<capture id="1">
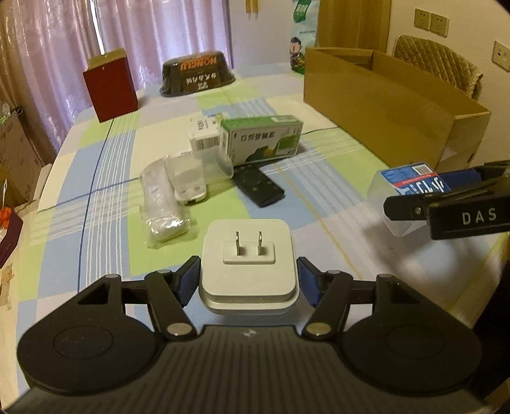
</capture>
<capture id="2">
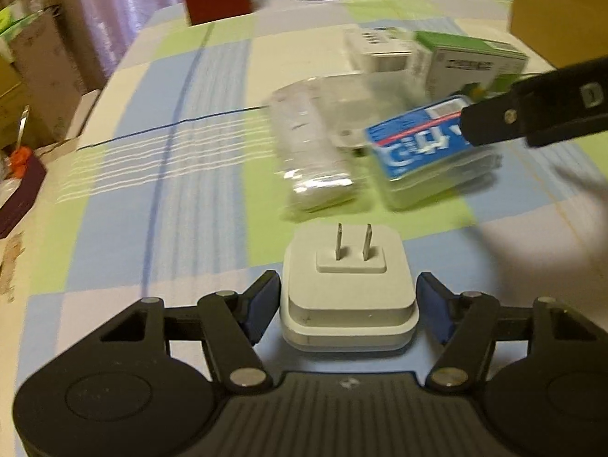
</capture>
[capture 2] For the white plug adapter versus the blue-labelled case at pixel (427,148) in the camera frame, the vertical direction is down.
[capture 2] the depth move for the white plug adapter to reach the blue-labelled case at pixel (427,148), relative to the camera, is farther
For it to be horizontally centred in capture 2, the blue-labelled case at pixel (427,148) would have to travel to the left.
